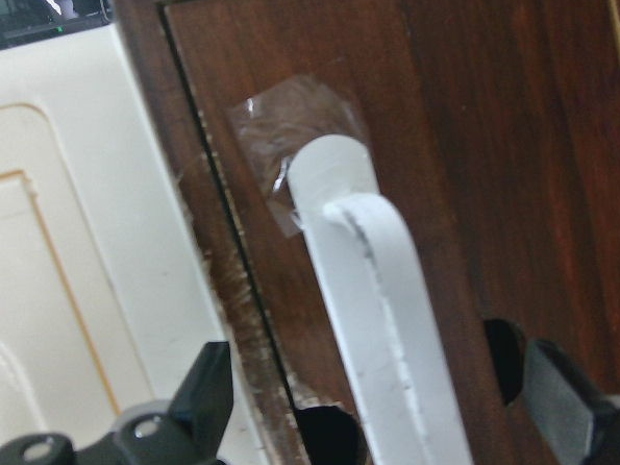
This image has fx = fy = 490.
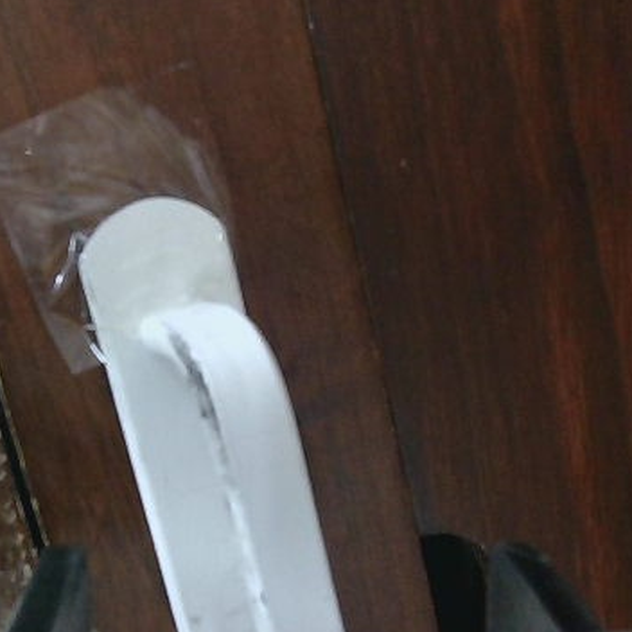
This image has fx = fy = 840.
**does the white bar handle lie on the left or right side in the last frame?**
left

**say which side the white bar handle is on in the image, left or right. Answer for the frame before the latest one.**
right

